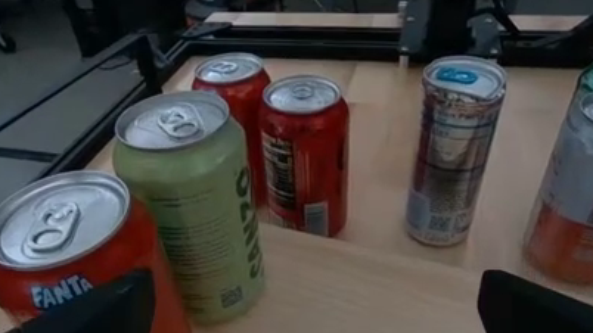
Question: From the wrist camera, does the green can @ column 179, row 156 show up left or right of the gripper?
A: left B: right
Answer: A

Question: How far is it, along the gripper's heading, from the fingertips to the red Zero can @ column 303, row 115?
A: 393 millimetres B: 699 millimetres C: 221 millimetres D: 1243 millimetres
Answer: C

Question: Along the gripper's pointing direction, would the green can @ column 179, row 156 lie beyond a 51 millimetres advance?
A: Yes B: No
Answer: A

